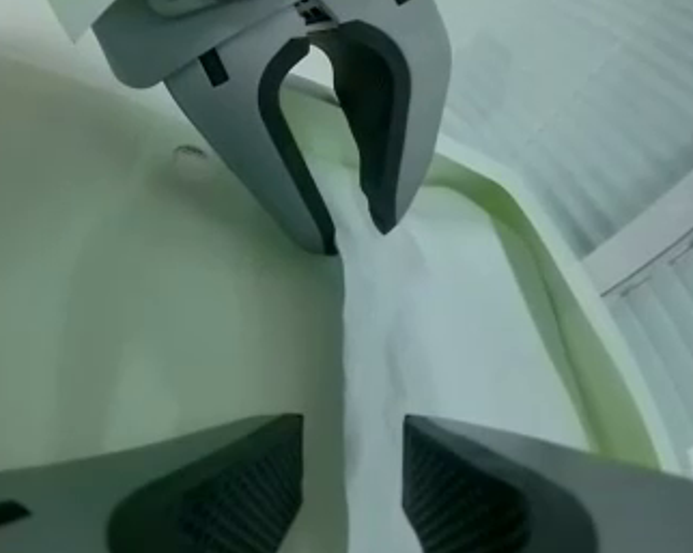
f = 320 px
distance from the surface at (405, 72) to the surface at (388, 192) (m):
0.051
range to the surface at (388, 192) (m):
0.139
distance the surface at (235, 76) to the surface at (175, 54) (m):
0.020
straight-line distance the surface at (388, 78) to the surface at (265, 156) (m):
0.055
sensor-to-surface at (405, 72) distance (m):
0.106
